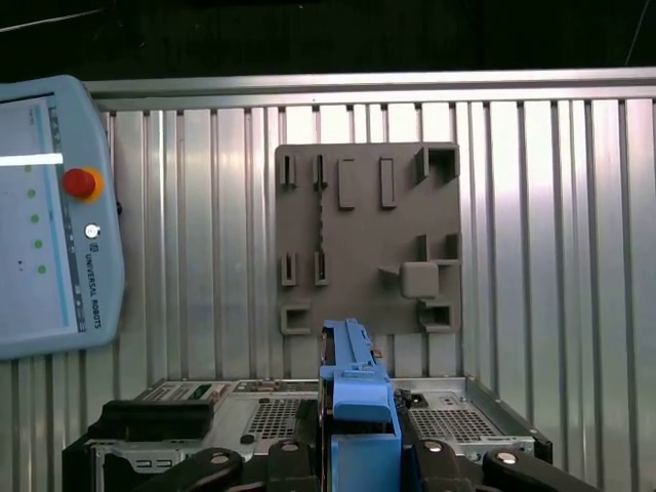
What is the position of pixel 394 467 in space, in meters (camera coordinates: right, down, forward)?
(0.020, 0.065, 0.120)

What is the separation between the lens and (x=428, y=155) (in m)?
0.44

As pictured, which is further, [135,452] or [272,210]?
[272,210]

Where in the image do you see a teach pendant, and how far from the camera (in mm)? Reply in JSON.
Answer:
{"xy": [46, 214], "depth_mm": 432}

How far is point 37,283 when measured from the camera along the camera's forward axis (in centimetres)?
43.5

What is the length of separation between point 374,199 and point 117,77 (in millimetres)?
1231

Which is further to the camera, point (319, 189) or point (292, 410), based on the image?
point (319, 189)

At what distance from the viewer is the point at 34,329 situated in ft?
1.43

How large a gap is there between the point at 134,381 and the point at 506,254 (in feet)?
1.49

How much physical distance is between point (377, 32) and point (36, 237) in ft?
3.93

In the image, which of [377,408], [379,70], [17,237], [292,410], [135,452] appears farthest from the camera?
[379,70]

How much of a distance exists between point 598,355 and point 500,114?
30.1cm

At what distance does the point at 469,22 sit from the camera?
1265mm

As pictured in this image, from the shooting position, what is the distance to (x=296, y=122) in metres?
0.47

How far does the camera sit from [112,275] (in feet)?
1.39

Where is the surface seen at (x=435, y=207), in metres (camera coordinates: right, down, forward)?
(0.121, -0.049, 0.460)

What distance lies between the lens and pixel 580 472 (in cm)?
46.2

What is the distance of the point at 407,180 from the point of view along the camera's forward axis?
458mm
